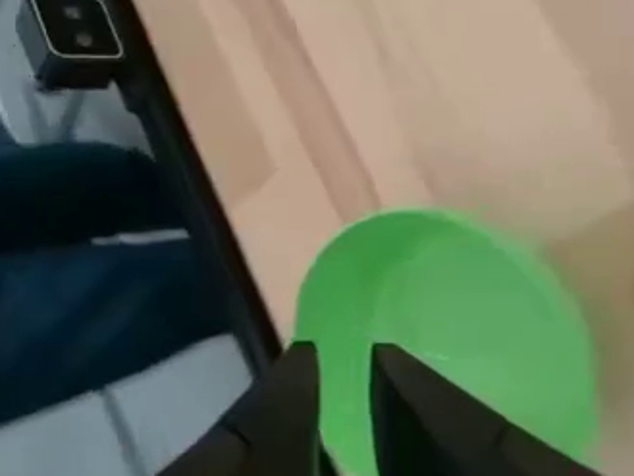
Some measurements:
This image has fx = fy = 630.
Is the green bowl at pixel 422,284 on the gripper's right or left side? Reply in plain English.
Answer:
To center on the green bowl at pixel 422,284, the arm must translate right.
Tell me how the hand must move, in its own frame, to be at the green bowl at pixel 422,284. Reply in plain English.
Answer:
Using the gripper's own axes, the move from the fingertips to the green bowl at pixel 422,284 is 0.043 metres right, 0.041 metres down and 0.140 metres forward.
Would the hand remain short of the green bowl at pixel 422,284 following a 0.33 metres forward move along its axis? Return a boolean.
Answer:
false
